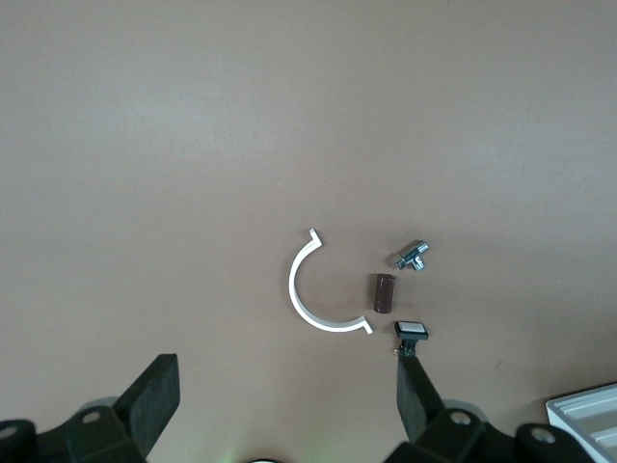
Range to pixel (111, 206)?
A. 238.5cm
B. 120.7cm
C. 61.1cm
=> C
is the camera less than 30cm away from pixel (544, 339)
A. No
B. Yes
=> A
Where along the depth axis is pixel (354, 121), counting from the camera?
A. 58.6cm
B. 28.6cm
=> A
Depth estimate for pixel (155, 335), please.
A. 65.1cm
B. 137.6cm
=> A
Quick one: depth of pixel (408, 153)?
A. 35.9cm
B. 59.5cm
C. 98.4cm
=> B
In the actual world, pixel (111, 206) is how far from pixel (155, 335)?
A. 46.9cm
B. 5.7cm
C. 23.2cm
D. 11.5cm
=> C
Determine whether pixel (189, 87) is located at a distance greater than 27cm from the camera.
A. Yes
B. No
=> A
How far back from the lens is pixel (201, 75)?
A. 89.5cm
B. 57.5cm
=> B
